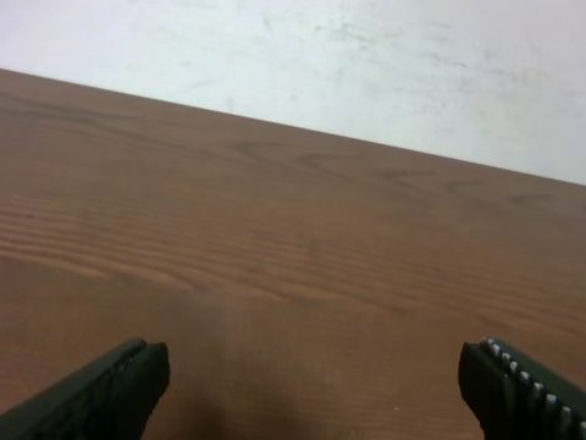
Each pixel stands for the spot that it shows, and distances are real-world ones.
point x=183, y=153 → point x=183, y=265 length: 191 millimeters
point x=230, y=223 → point x=331, y=296 length: 124 millimeters
point x=508, y=180 → point x=145, y=271 length: 551 millimeters
depth reading for point x=172, y=54: 552 millimeters
more remote of point x=331, y=296 and point x=508, y=180: point x=508, y=180
point x=183, y=153 vs point x=230, y=223 depth delta: 90 millimeters
depth at point x=145, y=271: 316 millimeters
